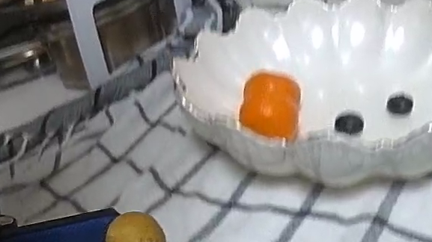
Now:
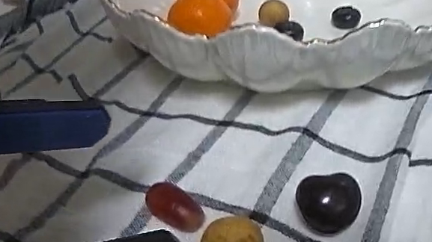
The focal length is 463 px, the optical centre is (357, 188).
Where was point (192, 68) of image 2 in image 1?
[268, 165]
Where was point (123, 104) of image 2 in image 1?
[204, 196]
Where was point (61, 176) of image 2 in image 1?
out of view
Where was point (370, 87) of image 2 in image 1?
[429, 173]
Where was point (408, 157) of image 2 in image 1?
out of view
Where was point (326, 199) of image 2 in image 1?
out of view
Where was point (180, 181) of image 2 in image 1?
out of view
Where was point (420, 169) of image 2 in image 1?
out of view
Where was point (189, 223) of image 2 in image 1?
out of view
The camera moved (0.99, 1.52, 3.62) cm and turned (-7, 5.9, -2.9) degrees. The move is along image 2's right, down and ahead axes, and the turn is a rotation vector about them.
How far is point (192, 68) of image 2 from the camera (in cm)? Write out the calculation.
In image 1: (268, 165)
Lens distortion: too large to triangulate
Depth ≈ 24.1 cm
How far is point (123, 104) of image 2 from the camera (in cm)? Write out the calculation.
In image 1: (204, 196)
Lens distortion: too large to triangulate
Depth ≈ 26.3 cm
